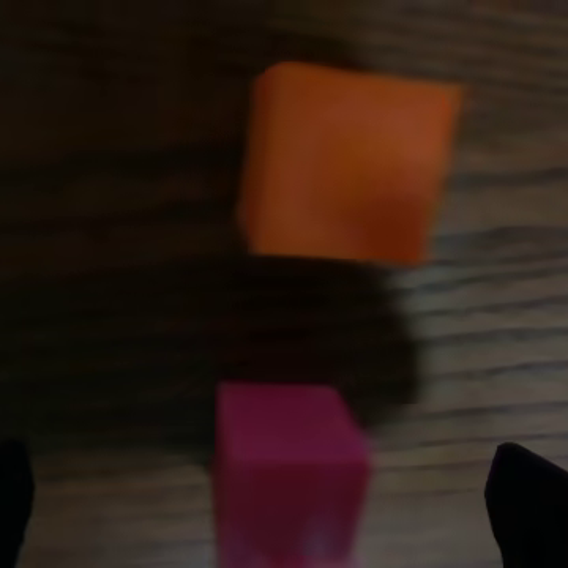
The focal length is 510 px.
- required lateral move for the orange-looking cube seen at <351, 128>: right
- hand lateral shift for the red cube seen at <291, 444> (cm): 0.6 to the right
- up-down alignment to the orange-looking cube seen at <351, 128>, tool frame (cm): 6.3 up
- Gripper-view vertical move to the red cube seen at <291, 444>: up
